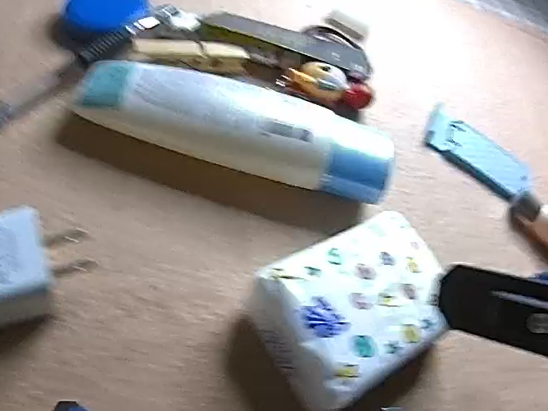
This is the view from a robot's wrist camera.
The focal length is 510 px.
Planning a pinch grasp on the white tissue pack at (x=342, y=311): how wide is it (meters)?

Approximately 0.052 metres.

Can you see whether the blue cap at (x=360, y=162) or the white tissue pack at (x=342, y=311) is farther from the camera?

The blue cap.

